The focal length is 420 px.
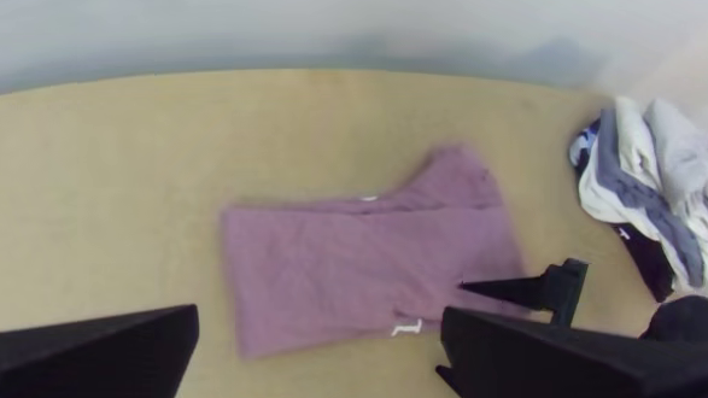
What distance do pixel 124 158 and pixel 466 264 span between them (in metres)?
0.348

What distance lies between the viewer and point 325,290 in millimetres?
356

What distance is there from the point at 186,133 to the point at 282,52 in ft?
0.504

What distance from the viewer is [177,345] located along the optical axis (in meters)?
0.089

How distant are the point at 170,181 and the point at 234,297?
0.116 metres

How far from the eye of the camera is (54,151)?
30.5 centimetres

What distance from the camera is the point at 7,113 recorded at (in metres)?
0.294

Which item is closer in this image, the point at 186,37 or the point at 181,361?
the point at 181,361

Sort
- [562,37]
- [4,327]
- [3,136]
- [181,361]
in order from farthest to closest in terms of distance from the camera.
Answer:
[562,37], [3,136], [4,327], [181,361]

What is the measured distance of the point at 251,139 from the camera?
0.383 metres

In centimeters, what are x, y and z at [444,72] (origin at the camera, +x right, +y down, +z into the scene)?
(13.4, -18.4, 58.1)

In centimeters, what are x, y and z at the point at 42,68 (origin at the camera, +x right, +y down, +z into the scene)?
(-30.6, -13.5, 31.5)

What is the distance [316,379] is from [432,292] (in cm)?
14.1

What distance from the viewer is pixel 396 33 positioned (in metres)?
0.475

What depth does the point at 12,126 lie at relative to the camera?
11.56 inches

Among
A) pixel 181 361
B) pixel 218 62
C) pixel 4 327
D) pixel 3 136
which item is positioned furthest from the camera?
pixel 218 62

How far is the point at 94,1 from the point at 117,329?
349 millimetres

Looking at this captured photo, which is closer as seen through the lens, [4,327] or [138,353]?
[138,353]

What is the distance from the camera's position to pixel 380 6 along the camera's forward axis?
0.425 m

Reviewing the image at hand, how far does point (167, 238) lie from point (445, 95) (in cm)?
36.4

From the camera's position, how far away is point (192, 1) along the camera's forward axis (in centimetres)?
33.5

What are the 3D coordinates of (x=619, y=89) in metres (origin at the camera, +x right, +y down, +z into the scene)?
(0.649, -0.266, 0.839)

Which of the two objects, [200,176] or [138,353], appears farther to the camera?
[200,176]
